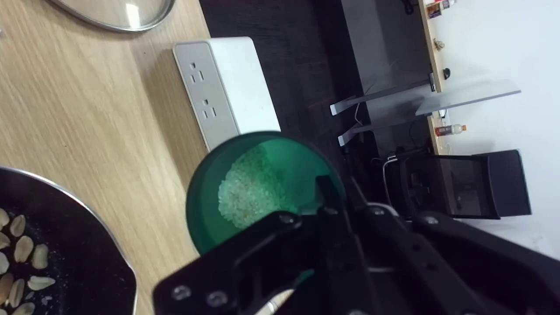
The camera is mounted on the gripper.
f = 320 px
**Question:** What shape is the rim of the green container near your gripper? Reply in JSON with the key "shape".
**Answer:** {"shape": "round"}

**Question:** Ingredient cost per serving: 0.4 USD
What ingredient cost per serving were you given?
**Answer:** 0.4 USD

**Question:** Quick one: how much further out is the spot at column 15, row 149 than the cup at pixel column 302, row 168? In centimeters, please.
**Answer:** 4.6 cm

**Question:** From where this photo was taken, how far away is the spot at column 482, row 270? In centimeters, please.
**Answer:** 10.5 cm

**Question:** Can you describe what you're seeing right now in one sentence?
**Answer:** My black gripper is at a green cup holding pale grains, above a wooden table with a white power outlet box and a dark pan containing peanut-like pieces.

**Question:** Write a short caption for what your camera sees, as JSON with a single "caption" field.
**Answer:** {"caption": "A robot gripper at work over a wooden table in an office"}

